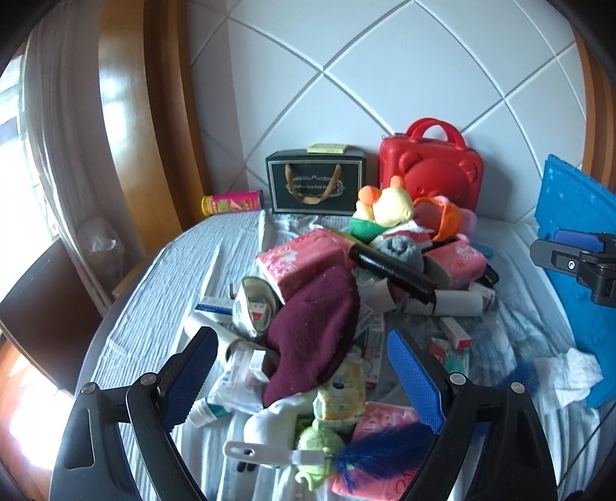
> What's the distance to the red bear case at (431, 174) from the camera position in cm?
around 49.4 centimetres
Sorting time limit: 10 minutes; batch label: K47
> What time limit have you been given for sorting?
You have been given 10 minutes for sorting.
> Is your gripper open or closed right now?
Your gripper is open.
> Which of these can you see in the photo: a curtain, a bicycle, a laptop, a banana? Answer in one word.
Curtain
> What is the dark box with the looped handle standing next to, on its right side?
A red case with a handle
